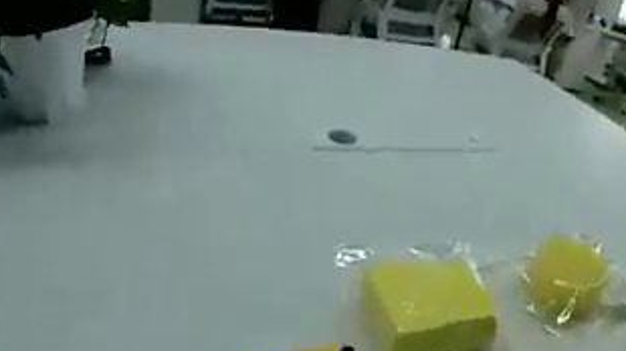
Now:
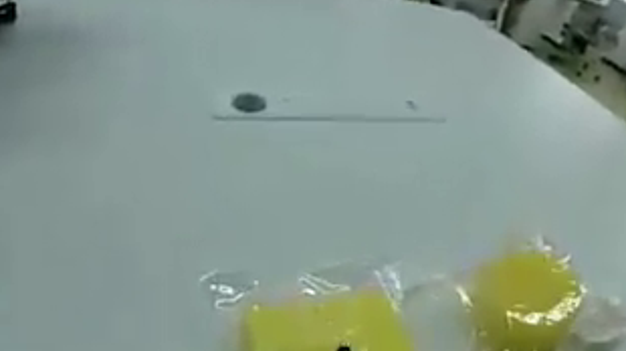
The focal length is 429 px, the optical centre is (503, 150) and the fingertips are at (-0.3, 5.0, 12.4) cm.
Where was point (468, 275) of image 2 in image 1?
[525, 259]
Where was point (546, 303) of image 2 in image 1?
[582, 279]
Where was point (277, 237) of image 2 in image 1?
[381, 229]
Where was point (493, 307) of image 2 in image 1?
[543, 281]
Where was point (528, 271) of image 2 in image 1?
[568, 256]
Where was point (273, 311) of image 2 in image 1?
[391, 269]
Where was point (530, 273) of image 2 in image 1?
[570, 257]
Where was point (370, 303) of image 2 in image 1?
[457, 268]
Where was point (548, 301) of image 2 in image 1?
[583, 278]
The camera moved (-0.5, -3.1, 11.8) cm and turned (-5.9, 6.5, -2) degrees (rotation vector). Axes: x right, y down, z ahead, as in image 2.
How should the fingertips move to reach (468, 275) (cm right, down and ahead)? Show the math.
Match in image 1: (525, 259)
Lens distortion: small
Corrected for the turn = (525, 259) rotated by (5.9, -6.5, 2) degrees = (473, 213)
Parallax in y = 213 - 275 = -62 px
Pixels from centre = 213 - 150 = 63 px
Depth = (focal length · move down - pixels from centre · move ahead) / parallax = (429 · (-3.1) - 63 · 11.8) / (-62) = (-1329.9 - 743.4) / (-62) = -2073.3 / (-62) = 33.4 cm
Right of the camera ≈ -2.7 cm
Down from the camera ≈ 10.1 cm
From the fingertips = (right, down, depth) - fingertips = (-2.7, 10.1, 33.4) - (-0.3, 5.0, 12.4) = (-2.4, 5.1, 21.0) cm
Would closing now pinch that exact spot? no
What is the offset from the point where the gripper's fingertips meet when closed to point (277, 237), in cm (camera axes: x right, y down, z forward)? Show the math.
Match in image 1: (381, 229)
Lens distortion: too large to triangulate
Depth ≈ 28.2 cm
Right of the camera ≈ -16.7 cm
Down from the camera ≈ 6.5 cm
From the fingertips = (right, down, depth) - fingertips = (-16.7, 6.5, 28.2) - (-0.3, 5.0, 12.4) = (-16.4, 1.5, 15.8) cm
Would closing now pinch that exact spot? no
